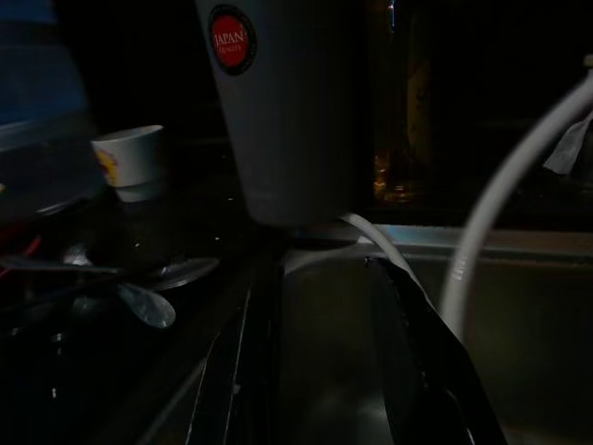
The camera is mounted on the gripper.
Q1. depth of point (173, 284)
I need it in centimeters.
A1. roughly 28.5 cm

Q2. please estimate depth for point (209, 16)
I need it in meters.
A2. roughly 0.279 m

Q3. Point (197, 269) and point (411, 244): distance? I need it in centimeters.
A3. roughly 19.3 cm

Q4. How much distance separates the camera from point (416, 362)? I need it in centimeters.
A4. roughly 6.9 cm

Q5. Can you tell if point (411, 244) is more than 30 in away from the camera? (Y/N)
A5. N

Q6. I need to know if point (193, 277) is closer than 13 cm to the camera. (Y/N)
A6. N

